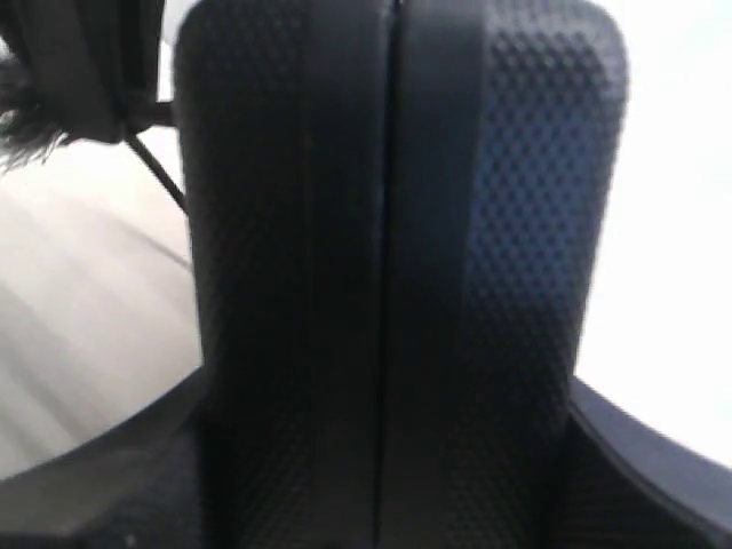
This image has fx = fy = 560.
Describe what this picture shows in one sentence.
A dark, dimpled object with a seam down its middle fills the center of the view, with a pale, blurry background and a dark fuzzy shape at the upper left.
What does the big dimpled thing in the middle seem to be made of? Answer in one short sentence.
It seems to be made of rubber or plastic.
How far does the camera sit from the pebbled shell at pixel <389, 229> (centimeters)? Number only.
7.2
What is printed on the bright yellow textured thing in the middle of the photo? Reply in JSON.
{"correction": "The textured thing in the middle is black, not bright yellow, and no printing can be seen on it."}
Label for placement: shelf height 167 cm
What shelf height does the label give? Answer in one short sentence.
The label gives a shelf height of 167 cm.
